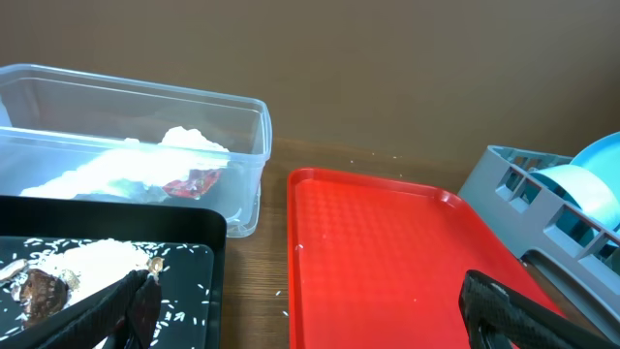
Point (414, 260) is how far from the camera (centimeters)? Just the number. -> 38.2
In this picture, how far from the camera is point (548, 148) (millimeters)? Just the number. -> 721
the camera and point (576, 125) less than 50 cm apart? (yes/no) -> No
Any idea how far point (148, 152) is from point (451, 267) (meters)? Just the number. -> 0.363
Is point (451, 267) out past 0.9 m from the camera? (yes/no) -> No
